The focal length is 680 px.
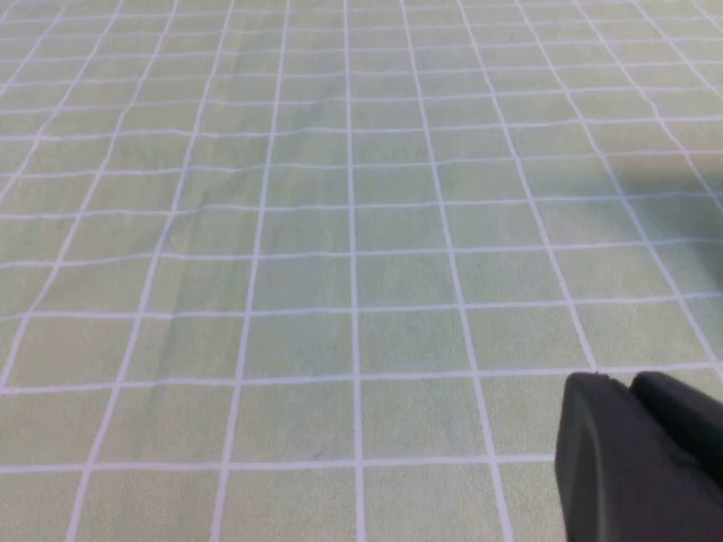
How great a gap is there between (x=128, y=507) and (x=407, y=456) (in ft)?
0.335

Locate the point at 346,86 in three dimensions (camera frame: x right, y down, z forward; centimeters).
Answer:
(-0.8, -13.9, 49.0)

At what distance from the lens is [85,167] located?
41.9 centimetres

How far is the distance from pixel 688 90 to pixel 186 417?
0.397 m

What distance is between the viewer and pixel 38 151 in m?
0.434

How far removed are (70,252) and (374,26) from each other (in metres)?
0.334

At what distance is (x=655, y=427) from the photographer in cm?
9.2

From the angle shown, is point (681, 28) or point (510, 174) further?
point (681, 28)

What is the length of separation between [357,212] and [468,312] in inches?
3.75

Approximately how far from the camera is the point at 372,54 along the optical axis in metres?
0.531

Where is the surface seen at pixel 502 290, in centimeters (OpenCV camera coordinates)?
(6.8, 0.5, 32.2)

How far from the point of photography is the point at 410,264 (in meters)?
0.339

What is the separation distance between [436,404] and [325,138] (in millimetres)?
222

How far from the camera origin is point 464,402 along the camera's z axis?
27.4cm

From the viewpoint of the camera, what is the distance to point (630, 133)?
42.7 cm

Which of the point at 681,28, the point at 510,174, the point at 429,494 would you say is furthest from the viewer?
the point at 681,28

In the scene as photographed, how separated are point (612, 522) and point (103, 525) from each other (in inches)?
8.41

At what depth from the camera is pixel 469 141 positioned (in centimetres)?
42.7

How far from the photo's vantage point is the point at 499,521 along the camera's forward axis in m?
0.236

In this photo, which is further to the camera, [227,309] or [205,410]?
[227,309]

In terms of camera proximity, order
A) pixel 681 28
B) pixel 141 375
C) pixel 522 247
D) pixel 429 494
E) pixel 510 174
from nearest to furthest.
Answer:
pixel 429 494 < pixel 141 375 < pixel 522 247 < pixel 510 174 < pixel 681 28

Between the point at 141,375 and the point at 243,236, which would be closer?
the point at 141,375

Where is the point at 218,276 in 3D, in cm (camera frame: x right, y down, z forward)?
(-6.9, -0.2, 33.8)
